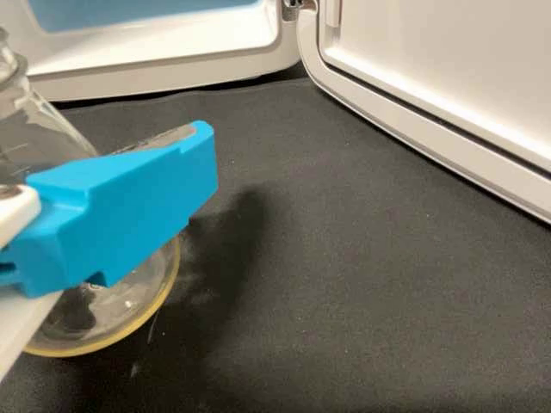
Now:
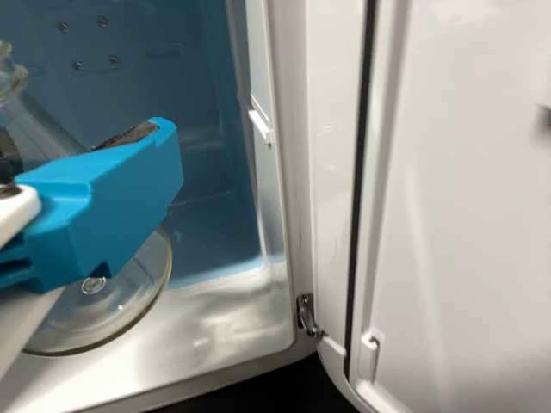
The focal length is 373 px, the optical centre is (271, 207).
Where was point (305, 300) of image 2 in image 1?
out of view
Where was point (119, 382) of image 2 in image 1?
[121, 57]
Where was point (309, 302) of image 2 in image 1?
out of view
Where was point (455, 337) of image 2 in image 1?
out of view
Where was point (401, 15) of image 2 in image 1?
out of view
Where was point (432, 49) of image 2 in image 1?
out of view
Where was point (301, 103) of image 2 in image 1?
out of view
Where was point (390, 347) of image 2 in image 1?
out of view
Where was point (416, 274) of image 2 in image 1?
out of view
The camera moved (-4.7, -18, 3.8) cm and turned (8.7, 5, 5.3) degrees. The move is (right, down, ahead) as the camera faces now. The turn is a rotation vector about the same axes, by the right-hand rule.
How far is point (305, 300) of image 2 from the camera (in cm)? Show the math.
In image 1: out of view, so can't triangulate
Estimated depth ~ 24.8 cm
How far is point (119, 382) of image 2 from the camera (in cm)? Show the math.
In image 1: (121, 57)
Lens distortion: small
Corrected for the turn = (121, 57) rotated by (-8.7, -5, -5.3) degrees = (79, 130)
Parallax in y = 130 - 382 = -252 px
Pixels from centre = 130 - 207 = -77 px
Depth = (focal length * move down - pixels from centre * move ahead) / parallax = (373 * (-18) - (-77) * 3.8) / (-252) = (-6714 - (-292.6)) / (-252) = -6421.4 / (-252) = 25.5 cm
